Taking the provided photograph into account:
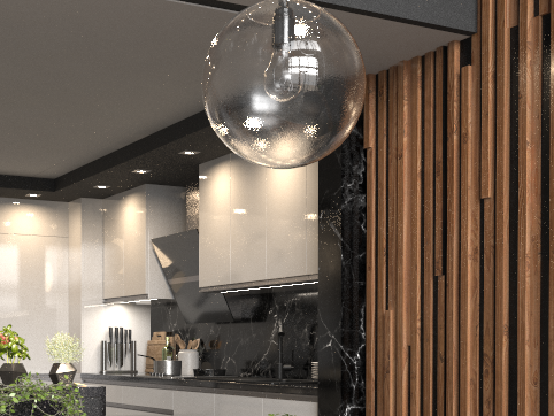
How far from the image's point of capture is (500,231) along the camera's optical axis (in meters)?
4.08

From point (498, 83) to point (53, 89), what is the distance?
7.34 feet

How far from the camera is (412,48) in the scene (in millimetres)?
4554

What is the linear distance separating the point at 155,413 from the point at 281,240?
1686 millimetres

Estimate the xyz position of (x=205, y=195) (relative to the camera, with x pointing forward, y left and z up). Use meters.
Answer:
(6.56, 0.46, 0.07)

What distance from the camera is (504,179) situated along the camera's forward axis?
4.09 meters

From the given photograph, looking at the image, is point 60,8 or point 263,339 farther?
point 263,339

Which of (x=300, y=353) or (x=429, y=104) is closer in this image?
(x=429, y=104)

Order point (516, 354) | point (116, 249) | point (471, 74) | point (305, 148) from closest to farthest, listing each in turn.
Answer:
point (305, 148), point (516, 354), point (471, 74), point (116, 249)

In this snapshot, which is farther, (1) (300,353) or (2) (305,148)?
(1) (300,353)

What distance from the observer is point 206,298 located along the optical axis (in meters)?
6.93

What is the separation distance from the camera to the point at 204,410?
598cm

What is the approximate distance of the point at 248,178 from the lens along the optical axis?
6073 millimetres

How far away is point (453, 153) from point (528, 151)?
0.43 meters

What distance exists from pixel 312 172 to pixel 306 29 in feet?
13.3

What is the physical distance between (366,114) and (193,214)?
2.45 metres

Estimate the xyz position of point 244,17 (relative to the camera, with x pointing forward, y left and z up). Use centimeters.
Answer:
(145, 5, 26)

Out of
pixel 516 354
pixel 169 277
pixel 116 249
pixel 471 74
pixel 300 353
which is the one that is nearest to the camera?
pixel 516 354

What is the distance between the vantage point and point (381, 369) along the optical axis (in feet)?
15.4

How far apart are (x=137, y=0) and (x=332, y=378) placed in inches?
78.0

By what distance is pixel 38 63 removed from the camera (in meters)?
4.73

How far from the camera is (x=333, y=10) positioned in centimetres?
406

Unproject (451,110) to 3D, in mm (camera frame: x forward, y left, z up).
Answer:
(4409, -735, 399)
